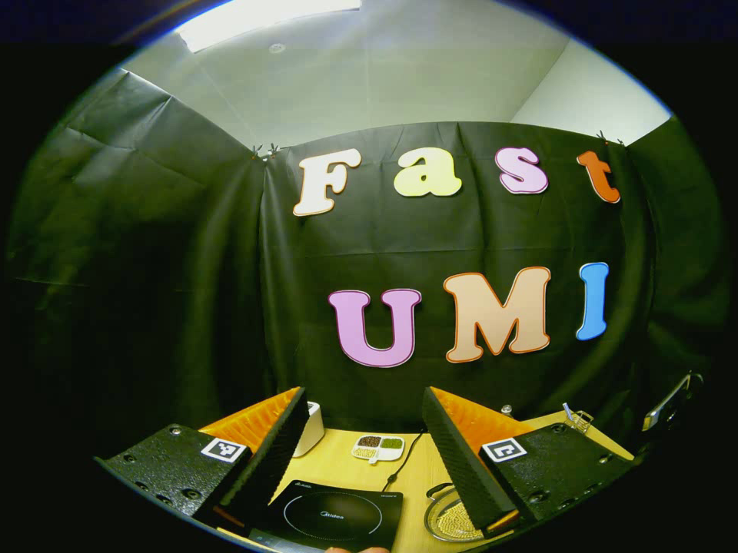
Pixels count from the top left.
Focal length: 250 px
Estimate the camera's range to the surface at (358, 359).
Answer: 794mm
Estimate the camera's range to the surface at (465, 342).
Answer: 691mm
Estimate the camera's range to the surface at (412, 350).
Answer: 746mm
